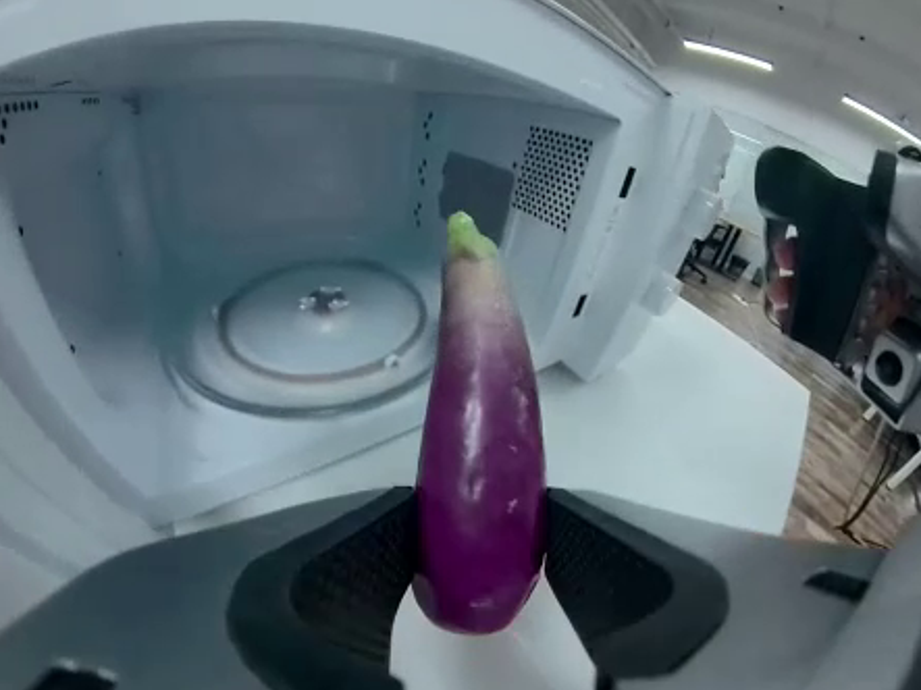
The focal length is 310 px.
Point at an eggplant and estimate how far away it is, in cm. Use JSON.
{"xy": [483, 449], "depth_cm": 9.2}
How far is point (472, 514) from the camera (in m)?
0.08
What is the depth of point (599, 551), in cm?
6.5
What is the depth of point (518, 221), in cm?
24.6
